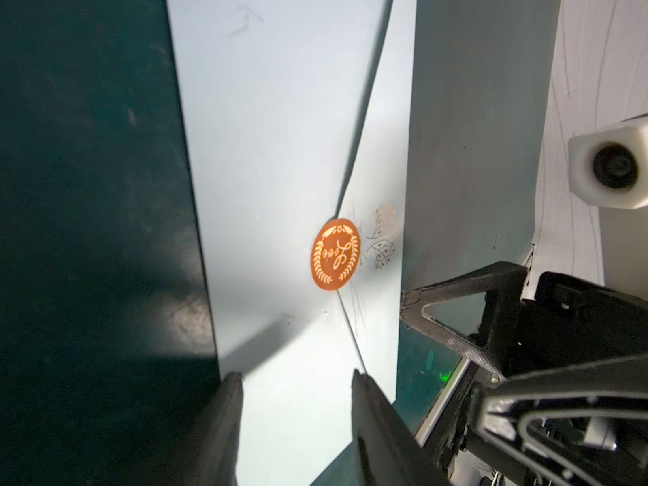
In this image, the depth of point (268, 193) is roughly nine centimetres.
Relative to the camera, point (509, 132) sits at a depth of twenty-seven centimetres.
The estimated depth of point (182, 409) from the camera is eight centimetres.
